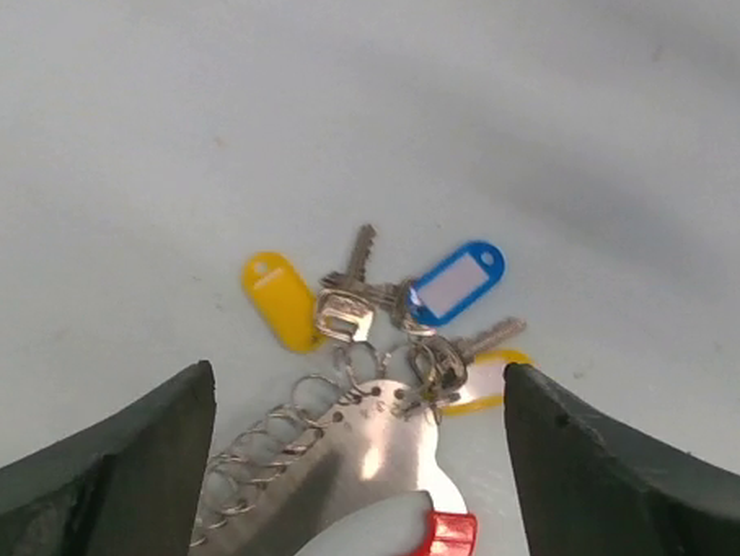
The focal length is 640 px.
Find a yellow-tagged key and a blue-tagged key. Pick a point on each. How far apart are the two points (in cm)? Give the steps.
Yellow-tagged key: at (273, 282), depth ≈ 27.9 cm
Blue-tagged key: at (473, 269), depth ≈ 28.5 cm
Offset in the image plane ≈ 8.9 cm
Depth offset = 28.5 − 27.9 = 0.6 cm
Distance = √(offset in the image plane² + depth offset²) = √(8.9² + 0.6²) = 8.9 cm
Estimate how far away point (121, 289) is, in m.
0.277
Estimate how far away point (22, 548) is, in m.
0.067
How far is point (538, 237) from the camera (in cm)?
29.1
